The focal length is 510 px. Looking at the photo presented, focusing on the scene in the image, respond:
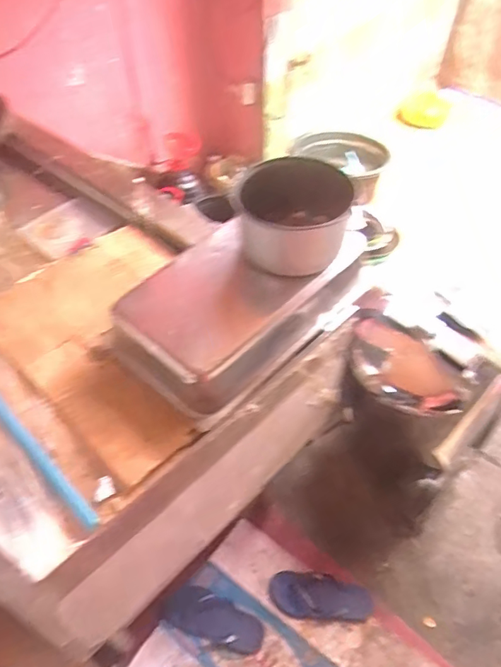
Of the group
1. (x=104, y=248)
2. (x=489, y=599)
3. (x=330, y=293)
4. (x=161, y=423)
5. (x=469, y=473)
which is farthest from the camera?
(x=469, y=473)

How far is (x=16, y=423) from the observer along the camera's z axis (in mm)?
859

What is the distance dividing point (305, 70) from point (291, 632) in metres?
2.098

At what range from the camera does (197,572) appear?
50.58 inches

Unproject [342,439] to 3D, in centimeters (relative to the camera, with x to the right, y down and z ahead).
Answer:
(28.6, 32.9, 156.9)

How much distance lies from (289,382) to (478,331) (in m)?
1.064

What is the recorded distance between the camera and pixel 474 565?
1359mm

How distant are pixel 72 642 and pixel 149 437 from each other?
1.211 feet

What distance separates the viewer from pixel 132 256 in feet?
3.805

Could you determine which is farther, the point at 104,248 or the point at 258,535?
the point at 258,535

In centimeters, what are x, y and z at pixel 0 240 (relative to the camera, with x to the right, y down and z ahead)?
(-60.8, -22.6, 123.4)

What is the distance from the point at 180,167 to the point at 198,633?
1.670m

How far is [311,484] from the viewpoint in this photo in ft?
5.048

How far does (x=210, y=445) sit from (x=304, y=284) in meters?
0.330

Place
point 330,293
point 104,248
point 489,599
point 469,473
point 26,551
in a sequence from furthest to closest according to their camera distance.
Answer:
point 469,473 → point 489,599 → point 104,248 → point 330,293 → point 26,551

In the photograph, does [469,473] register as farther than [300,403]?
Yes

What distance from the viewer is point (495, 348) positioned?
168.5 centimetres

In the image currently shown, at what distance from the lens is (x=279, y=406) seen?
3.179 ft

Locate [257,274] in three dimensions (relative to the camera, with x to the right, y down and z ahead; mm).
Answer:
(12, -109, 941)

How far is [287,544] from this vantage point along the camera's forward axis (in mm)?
1338

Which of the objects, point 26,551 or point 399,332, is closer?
point 26,551

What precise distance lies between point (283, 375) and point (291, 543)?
25.26 inches

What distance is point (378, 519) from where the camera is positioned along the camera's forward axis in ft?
4.725
